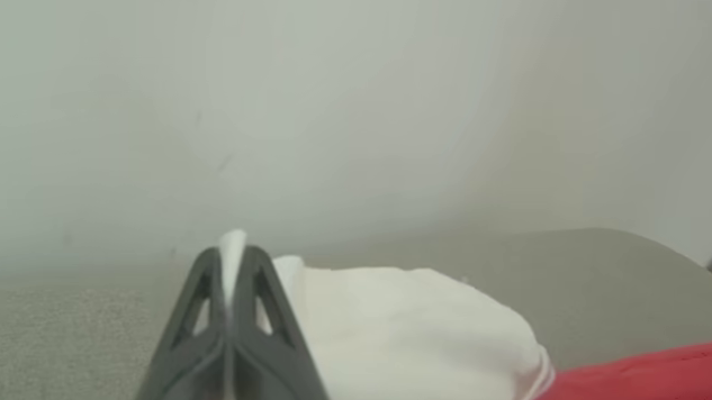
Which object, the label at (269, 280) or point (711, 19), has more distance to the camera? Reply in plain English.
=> There isn't a label in this view.
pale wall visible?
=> yep
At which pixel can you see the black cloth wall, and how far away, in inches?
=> I can't answer that: there isn't a black cloth wall in the photo.
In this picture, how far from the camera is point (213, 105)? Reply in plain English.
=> 16.0 inches.
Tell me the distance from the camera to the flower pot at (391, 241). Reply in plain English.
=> No flower pot in view, so I can't say.
